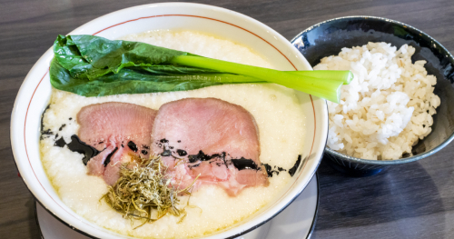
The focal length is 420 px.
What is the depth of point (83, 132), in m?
0.26
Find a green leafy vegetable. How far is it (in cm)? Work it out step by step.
Location: (167, 71)
Edge pixels: (53, 63), (347, 82)
Size in pixels = √((347 − 53)² + (82 − 63)²) = 295 px
Actual size ≈ 20.3 cm
Distance from the camera = focal length × actual size / size in pixels = 420 × 20.3 / 295 = 28.9 cm
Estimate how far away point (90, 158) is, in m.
0.25
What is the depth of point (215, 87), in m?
0.28
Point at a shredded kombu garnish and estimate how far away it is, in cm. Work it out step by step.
Location: (145, 192)
Edge pixels: (109, 186), (188, 200)
Size in pixels = √((188 − 109)² + (200 − 186)²) = 80 px
Actual size ≈ 4.5 cm
Distance from the camera = focal length × actual size / size in pixels = 420 × 4.5 / 80 = 23.6 cm
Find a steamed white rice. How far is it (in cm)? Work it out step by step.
Location: (380, 102)
Edge pixels: (370, 158), (389, 44)
Size in pixels = √((389 − 370)² + (158 − 44)²) = 116 px
Actual size ≈ 8.9 cm
Distance from the camera = focal length × actual size / size in pixels = 420 × 8.9 / 116 = 32.2 cm
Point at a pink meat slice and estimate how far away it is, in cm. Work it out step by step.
Location: (210, 140)
Edge pixels: (157, 114), (266, 174)
Size in pixels = √((266 − 157)² + (174 − 114)²) = 124 px
Actual size ≈ 7.7 cm
Distance from the camera = focal length × actual size / size in pixels = 420 × 7.7 / 124 = 26.1 cm
